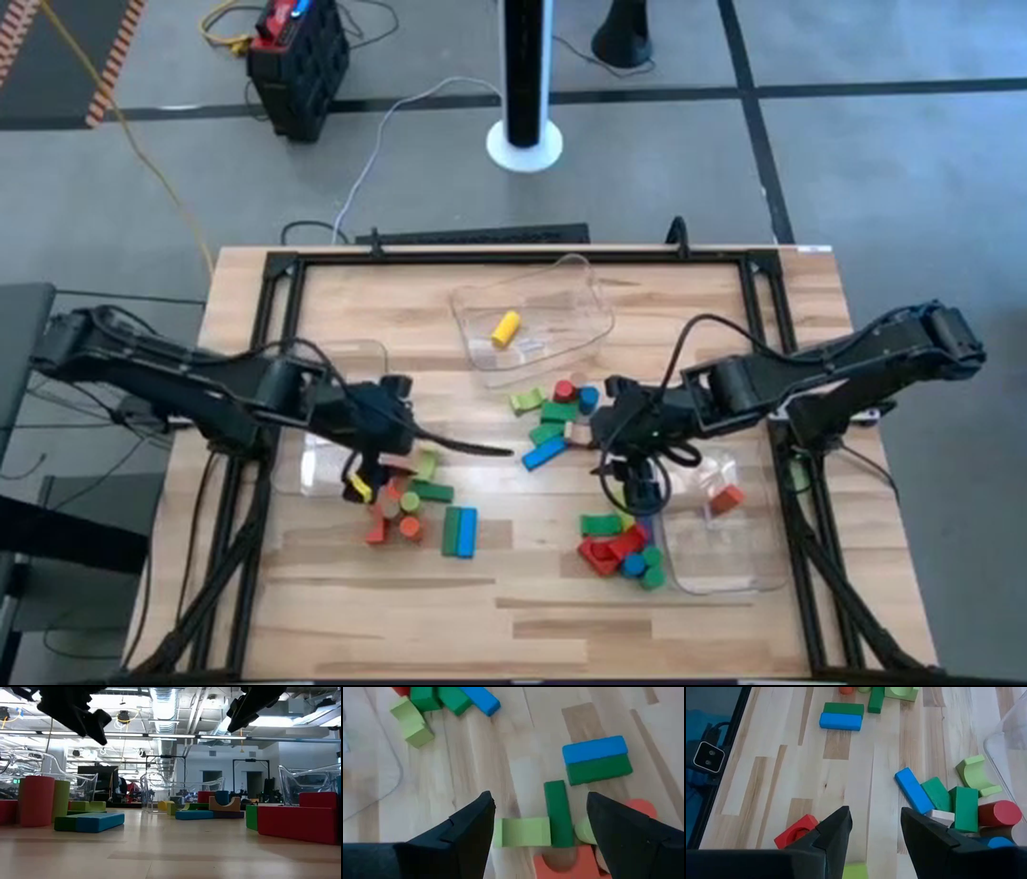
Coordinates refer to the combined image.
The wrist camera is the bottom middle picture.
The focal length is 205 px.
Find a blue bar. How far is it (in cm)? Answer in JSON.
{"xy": [595, 750], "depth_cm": 25.1}
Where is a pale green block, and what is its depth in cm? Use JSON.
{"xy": [521, 831], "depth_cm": 23.0}
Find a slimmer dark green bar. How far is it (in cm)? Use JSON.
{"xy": [556, 812], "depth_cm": 23.3}
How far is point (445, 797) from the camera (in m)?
0.260
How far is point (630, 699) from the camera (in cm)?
28.4
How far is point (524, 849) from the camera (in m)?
0.237
